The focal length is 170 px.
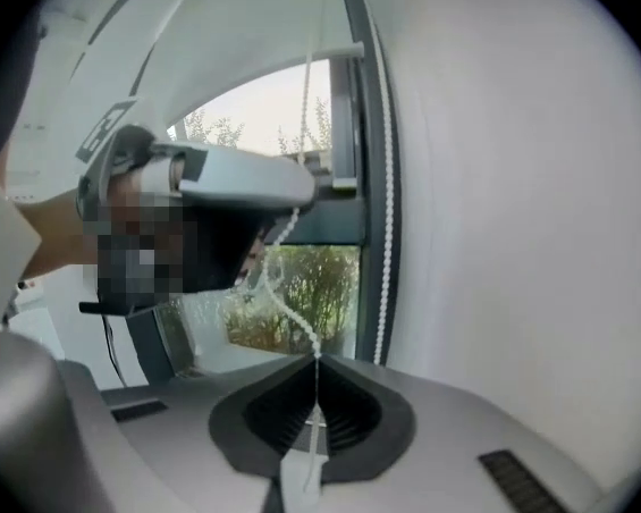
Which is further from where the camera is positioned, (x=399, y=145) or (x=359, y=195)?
(x=359, y=195)

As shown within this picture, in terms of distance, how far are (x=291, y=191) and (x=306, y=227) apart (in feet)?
0.543

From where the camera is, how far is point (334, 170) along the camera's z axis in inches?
8.55

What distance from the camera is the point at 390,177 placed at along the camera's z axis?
6.77 inches

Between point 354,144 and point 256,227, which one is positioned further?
point 354,144

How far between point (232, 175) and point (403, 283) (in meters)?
0.176

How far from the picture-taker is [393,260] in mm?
181

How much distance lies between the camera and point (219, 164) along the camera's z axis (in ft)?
0.231

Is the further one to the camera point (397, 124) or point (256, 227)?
point (397, 124)

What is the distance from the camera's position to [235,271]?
0.400 feet

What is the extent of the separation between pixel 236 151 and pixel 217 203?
2.8 cm

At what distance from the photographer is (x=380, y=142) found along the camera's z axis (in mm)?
169

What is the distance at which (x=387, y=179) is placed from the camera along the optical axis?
0.173 metres

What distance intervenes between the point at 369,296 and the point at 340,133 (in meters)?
0.218

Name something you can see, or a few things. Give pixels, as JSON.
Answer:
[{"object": "chain", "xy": [281, 305]}]

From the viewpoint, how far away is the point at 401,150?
0.163 m

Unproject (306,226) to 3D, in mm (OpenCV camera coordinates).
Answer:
(-20, -45, 251)

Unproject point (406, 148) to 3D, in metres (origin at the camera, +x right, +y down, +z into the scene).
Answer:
(0.086, -0.111, 0.149)
